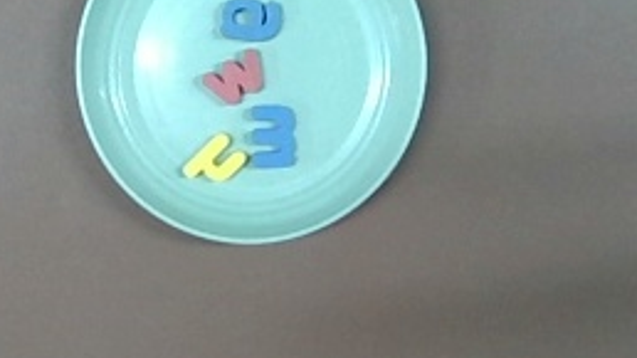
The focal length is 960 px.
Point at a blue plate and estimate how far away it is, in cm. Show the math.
Location: (248, 43)
Endpoints: (77, 65), (425, 65)
Apparent size = 425 - 77 = 348 px
Real size: about 19.9 cm
Depth = focal length * real size / apparent size = 960 * 19.9 / 348 = 54.9 cm
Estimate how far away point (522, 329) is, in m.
0.599
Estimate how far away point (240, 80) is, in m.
0.560
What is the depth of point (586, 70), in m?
0.567
